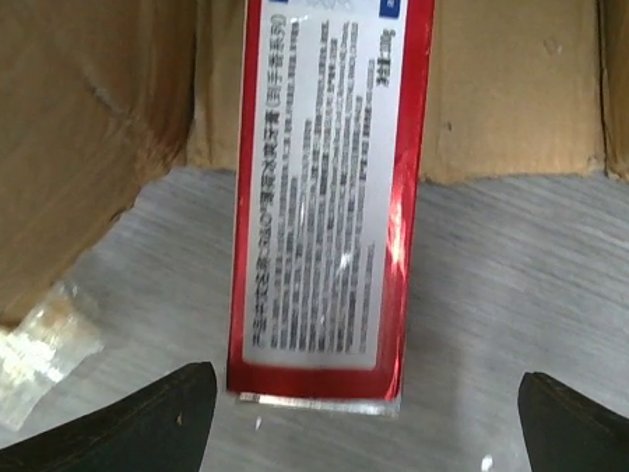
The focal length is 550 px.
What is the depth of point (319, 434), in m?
0.188
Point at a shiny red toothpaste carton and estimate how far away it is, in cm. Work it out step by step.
Position in the image: (336, 53)
Opposite edges: (237, 189), (414, 199)
Span in the image = sqrt((414 - 237)**2 + (199 - 189)**2) = 177 px
Physical span ~ 4.3 cm
Distance = focal length * physical span / span in the image = 550 * 4.3 / 177 = 13.4 cm
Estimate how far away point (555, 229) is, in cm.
19.5
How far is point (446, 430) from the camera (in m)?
0.191
